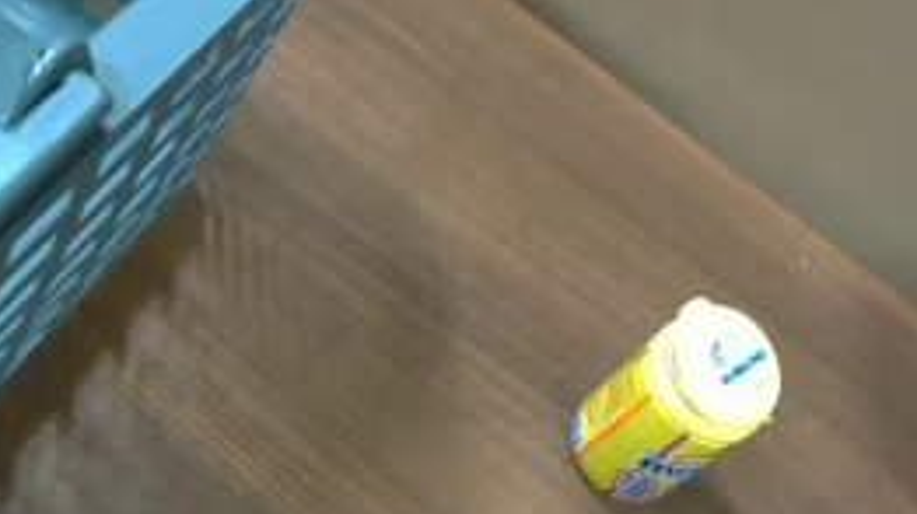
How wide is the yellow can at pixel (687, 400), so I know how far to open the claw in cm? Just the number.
5.1

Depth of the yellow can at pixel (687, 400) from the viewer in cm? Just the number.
46.7

